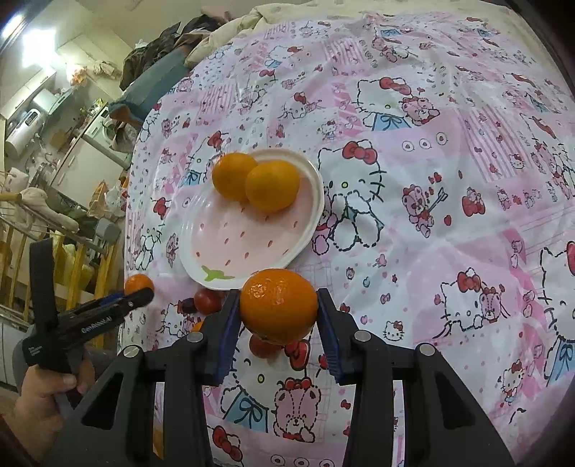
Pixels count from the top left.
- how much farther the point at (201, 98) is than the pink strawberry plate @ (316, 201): 230 mm
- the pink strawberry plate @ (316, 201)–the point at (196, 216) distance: 175 mm
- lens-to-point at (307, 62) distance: 346 mm
